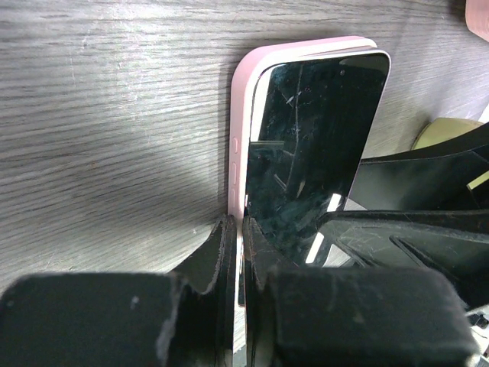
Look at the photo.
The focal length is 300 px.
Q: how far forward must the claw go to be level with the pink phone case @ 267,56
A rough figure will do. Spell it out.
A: Two centimetres.
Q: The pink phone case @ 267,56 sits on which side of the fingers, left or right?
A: Right.
